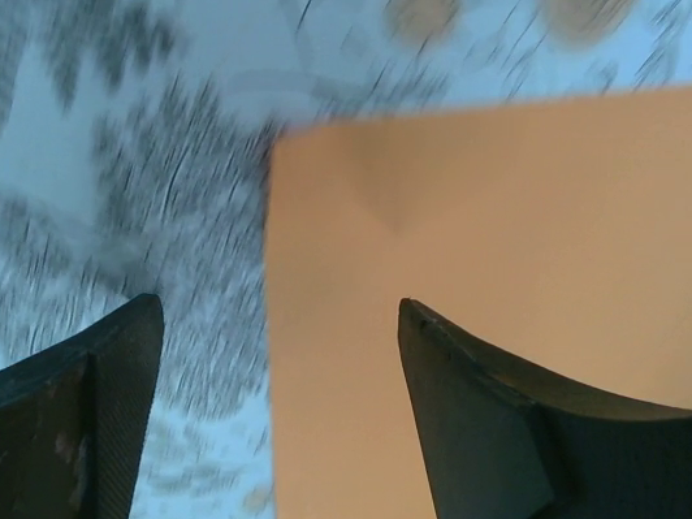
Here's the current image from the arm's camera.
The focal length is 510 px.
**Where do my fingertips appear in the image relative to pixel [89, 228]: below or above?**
The fingertips appear below pixel [89, 228] in the image.

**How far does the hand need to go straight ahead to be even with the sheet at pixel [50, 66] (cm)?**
Roughly 2.5 cm.

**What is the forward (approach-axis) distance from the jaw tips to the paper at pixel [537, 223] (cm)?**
4.4 cm along the approach axis.

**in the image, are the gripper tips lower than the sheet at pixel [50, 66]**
Yes.

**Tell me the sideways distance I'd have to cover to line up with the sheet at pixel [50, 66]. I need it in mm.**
Estimate: 54 mm left.

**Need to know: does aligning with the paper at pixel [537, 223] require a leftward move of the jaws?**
No.

